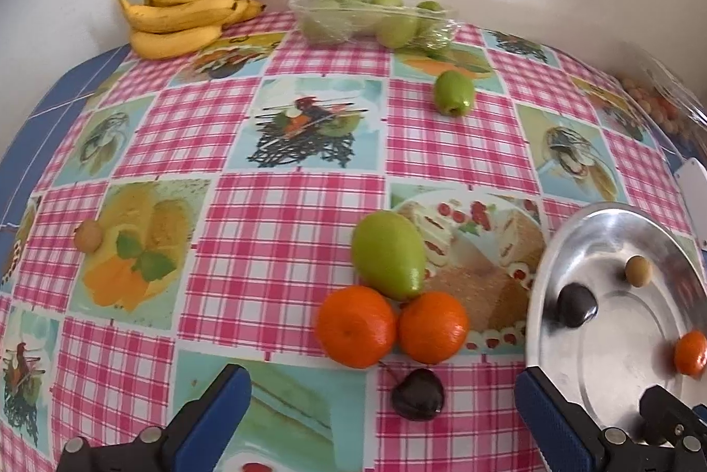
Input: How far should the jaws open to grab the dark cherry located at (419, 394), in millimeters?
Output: 27mm
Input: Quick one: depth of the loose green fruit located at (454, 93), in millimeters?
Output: 221mm
